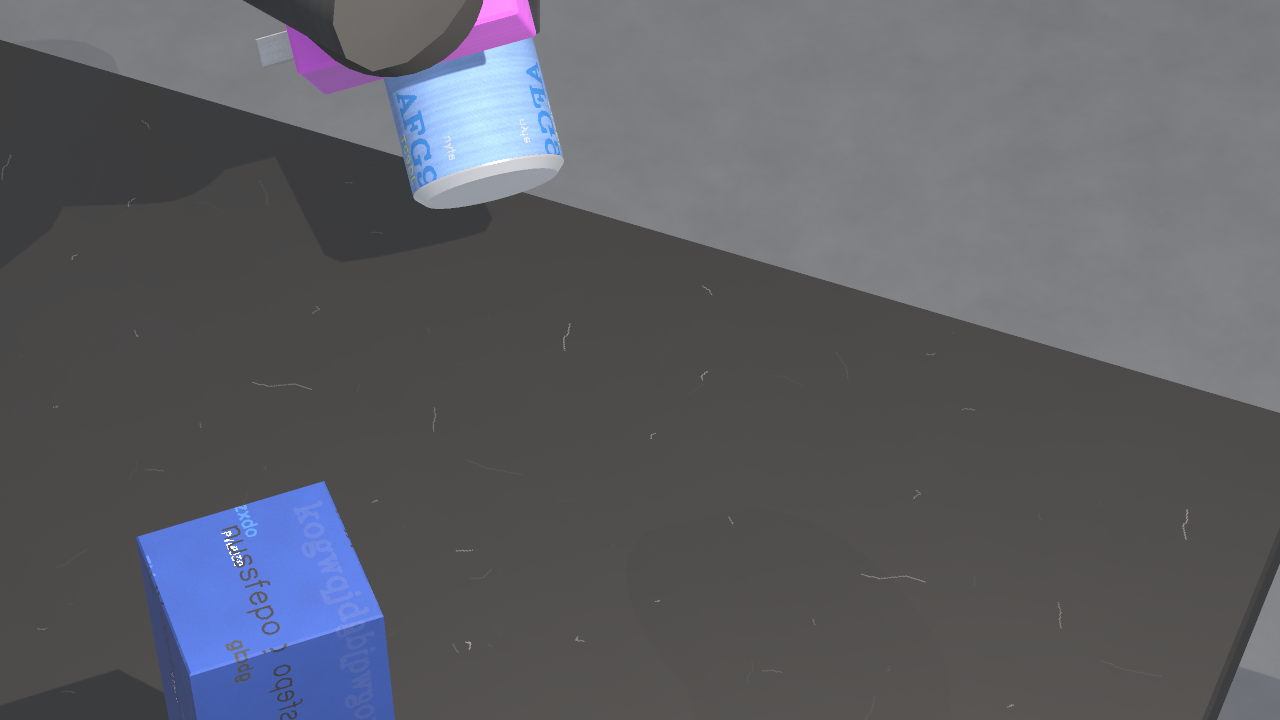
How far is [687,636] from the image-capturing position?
5.026 ft

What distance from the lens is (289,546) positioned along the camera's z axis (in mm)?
1315

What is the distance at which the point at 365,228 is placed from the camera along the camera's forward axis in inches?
66.97

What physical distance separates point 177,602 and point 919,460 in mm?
416

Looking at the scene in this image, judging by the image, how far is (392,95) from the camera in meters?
1.55

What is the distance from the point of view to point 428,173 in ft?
5.03

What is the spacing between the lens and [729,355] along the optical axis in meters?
1.64

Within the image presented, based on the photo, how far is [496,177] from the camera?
60.30 inches

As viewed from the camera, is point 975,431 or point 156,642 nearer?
point 156,642

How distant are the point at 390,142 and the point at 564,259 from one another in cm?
99.2

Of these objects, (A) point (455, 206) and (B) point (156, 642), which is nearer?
(B) point (156, 642)

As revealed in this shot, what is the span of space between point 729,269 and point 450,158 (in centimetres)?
20.0

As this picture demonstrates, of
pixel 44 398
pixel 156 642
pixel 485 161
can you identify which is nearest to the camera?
pixel 156 642

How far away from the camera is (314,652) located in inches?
50.91

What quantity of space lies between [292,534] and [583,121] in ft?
4.51

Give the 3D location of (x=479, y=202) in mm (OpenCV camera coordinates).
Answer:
(-69, -68, 1579)

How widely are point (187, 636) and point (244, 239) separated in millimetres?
438

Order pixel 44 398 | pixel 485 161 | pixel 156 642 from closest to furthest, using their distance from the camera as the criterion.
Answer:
1. pixel 156 642
2. pixel 485 161
3. pixel 44 398

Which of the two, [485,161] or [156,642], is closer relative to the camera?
[156,642]

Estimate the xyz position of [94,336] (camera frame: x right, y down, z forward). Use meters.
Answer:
(-0.248, -0.011, 1.657)

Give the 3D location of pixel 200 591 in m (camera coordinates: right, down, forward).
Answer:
(-0.157, 0.083, 1.302)

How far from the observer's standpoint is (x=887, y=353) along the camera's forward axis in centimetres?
164.1

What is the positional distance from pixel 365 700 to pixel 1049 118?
1.43m
